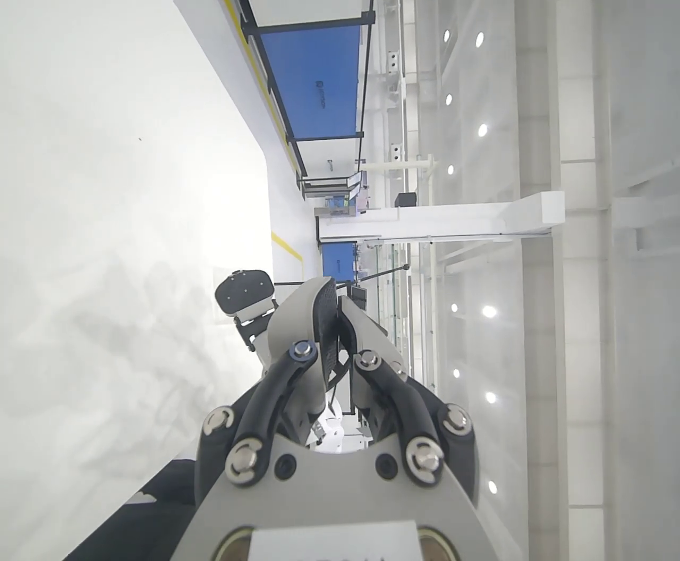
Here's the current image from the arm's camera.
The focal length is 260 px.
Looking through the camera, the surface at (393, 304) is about 4.835 m away.
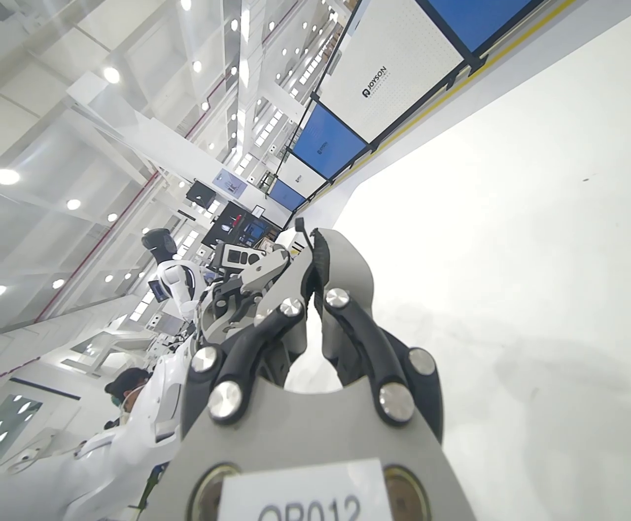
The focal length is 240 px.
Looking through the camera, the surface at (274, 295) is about 0.098 m away.
